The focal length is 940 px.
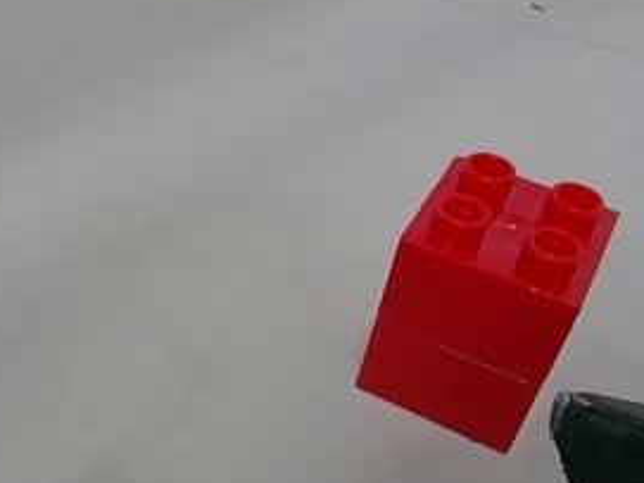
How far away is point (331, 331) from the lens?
0.195 m

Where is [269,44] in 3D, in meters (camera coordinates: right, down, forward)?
(-0.016, -0.058, 0.287)

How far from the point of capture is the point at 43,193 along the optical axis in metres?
0.213

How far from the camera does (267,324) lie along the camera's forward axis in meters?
0.192

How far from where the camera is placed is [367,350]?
180 mm

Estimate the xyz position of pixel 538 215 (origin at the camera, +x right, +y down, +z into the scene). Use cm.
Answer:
(3.7, -0.4, 17.6)

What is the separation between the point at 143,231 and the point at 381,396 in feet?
0.212

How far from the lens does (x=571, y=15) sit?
0.335 m

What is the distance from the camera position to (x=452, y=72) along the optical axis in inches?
11.43

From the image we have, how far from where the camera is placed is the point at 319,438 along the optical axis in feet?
0.565

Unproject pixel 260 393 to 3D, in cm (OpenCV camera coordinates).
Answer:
(-1.2, 2.9, 17.8)

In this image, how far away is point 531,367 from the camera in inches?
6.56

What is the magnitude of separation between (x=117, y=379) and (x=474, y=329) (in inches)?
2.54

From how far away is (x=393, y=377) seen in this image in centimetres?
17.9
